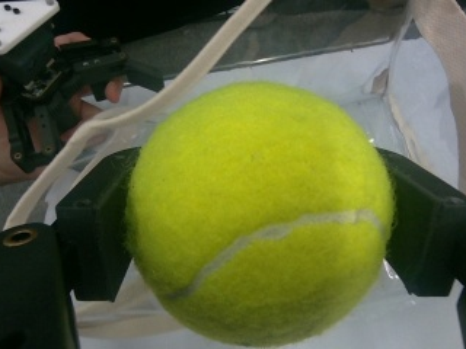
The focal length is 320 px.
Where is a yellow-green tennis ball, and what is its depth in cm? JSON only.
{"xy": [259, 211], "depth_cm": 6.6}
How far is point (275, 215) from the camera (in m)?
0.066
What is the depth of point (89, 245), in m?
0.073
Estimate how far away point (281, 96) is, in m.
0.081
